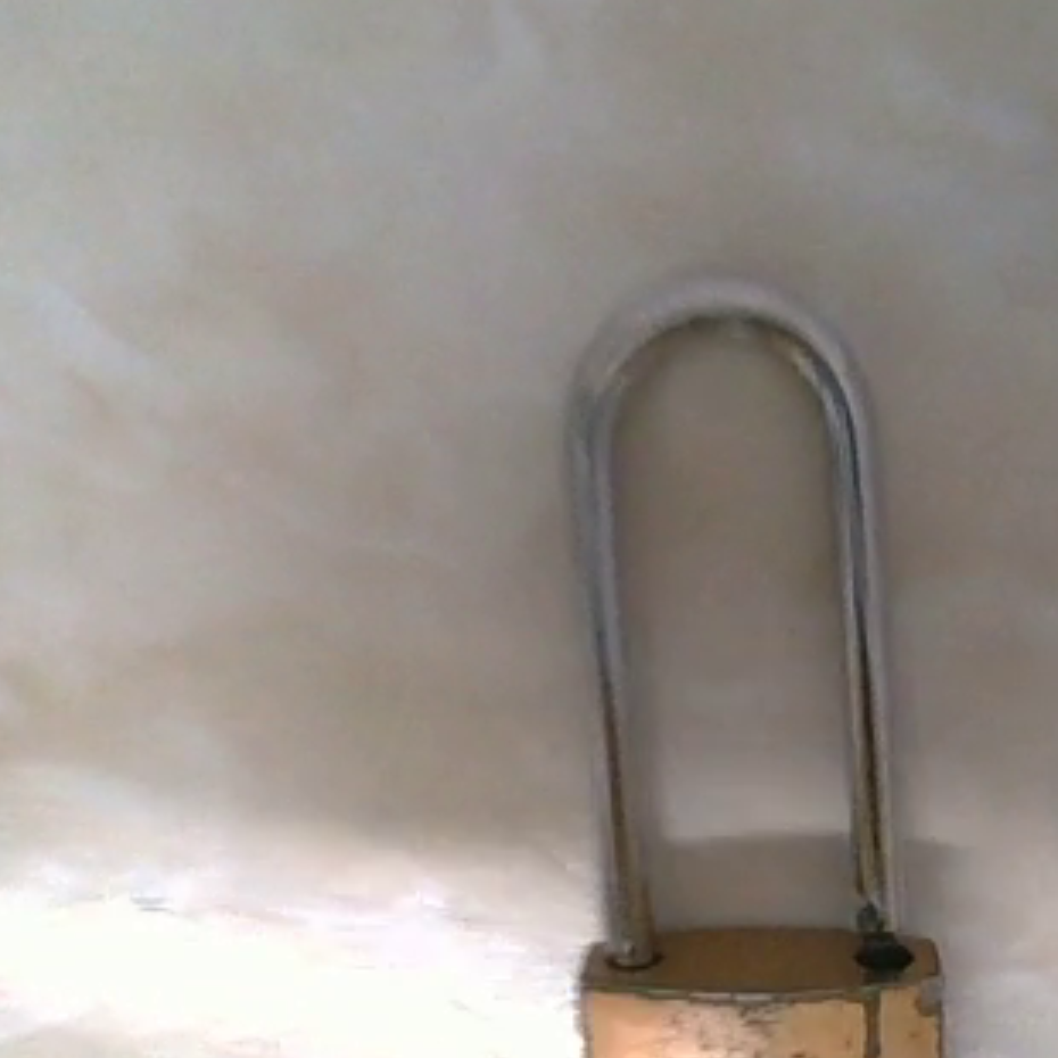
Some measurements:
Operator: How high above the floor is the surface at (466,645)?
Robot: 0.0 centimetres.
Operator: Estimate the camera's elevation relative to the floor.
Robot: 10.8 centimetres.
